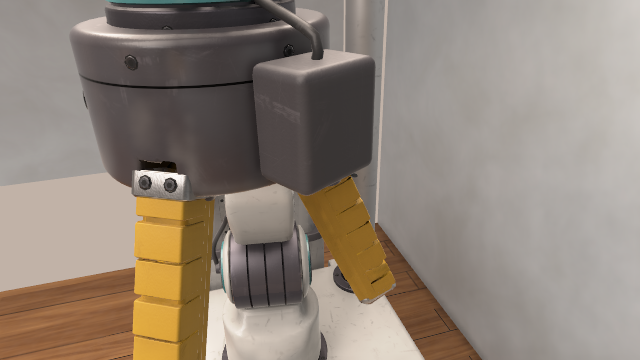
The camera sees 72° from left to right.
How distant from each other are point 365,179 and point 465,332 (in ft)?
4.766

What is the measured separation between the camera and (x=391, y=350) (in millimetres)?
641

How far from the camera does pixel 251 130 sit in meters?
0.133

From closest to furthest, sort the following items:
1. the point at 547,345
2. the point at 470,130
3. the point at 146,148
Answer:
the point at 146,148
the point at 547,345
the point at 470,130

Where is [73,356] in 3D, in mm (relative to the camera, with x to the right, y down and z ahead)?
(-1017, 728, 1811)

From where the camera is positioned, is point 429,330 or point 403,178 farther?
point 403,178

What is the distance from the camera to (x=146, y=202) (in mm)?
138

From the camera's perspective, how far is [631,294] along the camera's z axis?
3.504 ft

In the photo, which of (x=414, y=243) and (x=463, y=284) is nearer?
(x=463, y=284)

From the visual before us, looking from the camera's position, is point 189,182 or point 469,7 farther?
point 469,7

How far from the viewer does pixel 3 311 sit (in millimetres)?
2052

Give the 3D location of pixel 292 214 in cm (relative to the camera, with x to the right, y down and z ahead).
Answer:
(-3.1, 3.9, 49.1)

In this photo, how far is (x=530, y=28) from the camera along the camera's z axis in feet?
4.118

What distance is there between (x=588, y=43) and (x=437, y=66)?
714 millimetres

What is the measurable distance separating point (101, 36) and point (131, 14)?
0.038 ft

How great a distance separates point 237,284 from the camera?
0.514 metres

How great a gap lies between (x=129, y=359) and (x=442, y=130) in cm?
158.4

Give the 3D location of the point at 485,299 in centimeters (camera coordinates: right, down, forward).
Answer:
(63.1, 45.6, 167.4)

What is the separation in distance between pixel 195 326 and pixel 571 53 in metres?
1.259

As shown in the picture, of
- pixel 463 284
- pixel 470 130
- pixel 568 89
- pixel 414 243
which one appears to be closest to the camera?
pixel 568 89

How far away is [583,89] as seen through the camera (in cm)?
111.4

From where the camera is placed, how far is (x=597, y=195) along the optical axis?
3.675 feet

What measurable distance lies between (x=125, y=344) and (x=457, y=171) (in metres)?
1.556
